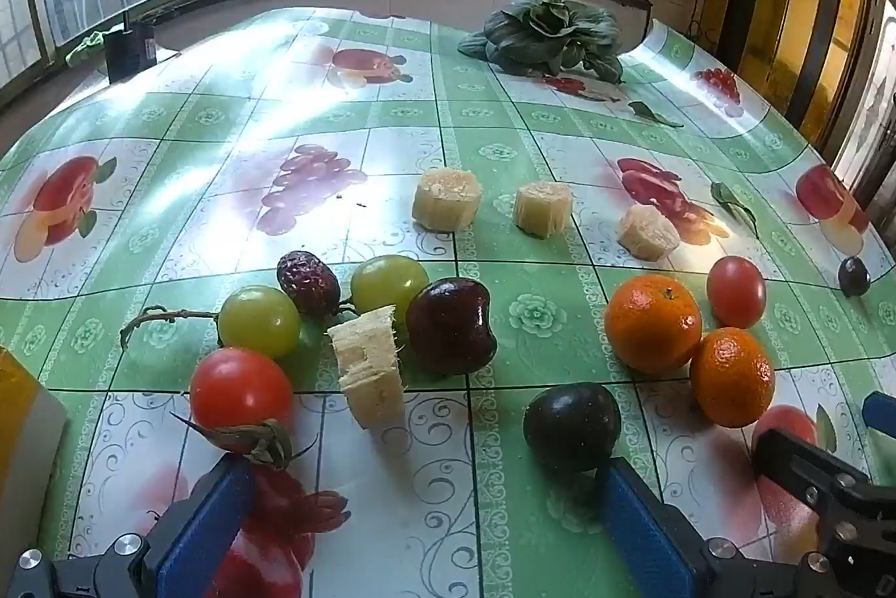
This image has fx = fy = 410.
A speaker who always confuses left and right asks for 'the right one' of the red tomato at (x=238, y=386) and the dark cherry at (x=447, y=321) in this picture. Which do they actually want, the red tomato at (x=238, y=386) or the dark cherry at (x=447, y=321)?

The red tomato

If y coordinates were measured upward from the bottom edge of the photo, which of the dark cherry at (x=447, y=321) or the dark round fruit at (x=570, y=425) would have the smaller y?

The dark round fruit

Suppose someone mistakenly exchanged the positions of the red tomato at (x=238, y=386) and the dark cherry at (x=447, y=321). Would the dark cherry at (x=447, y=321) end up on the right or left of the red tomato at (x=238, y=386) from this camera's view?

Left

